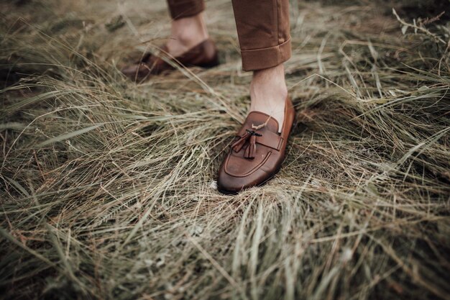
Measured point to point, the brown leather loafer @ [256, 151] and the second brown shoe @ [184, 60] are 46 centimeters apart.
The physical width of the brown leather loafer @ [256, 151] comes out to 11 centimeters.
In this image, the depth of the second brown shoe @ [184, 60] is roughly 97 centimeters.
